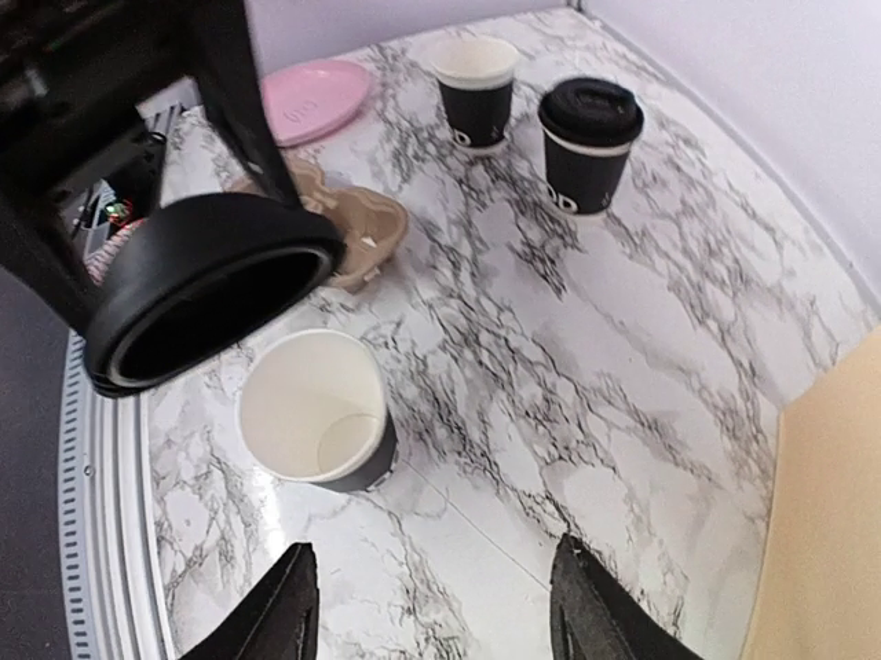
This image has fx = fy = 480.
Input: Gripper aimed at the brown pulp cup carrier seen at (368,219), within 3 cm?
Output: no
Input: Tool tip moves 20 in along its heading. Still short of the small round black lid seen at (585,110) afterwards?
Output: no
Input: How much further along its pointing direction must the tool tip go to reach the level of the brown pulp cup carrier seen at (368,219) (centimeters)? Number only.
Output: 36.3
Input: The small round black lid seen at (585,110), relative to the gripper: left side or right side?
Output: right
